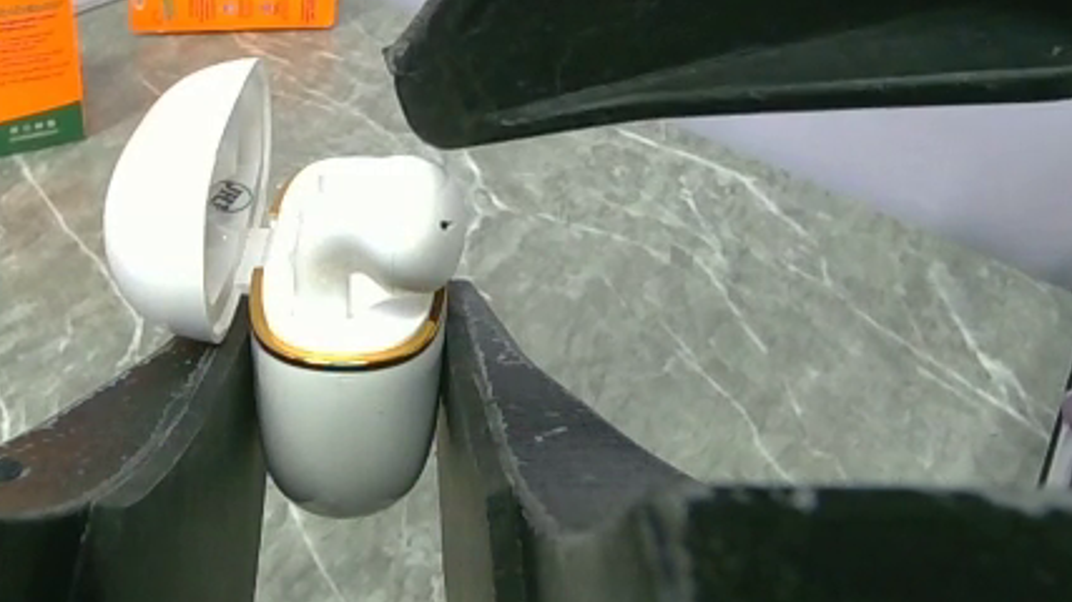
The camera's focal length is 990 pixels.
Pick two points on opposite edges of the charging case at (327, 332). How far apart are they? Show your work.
True span ≈ 5.2 cm
Edges: (149, 111), (426, 455)
Span in pixels = √((426 − 149)² + (455 − 111)²) = 442 px
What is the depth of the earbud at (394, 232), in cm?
11.2
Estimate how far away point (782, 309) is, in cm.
56.7
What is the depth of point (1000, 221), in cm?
66.0
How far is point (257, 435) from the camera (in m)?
0.12
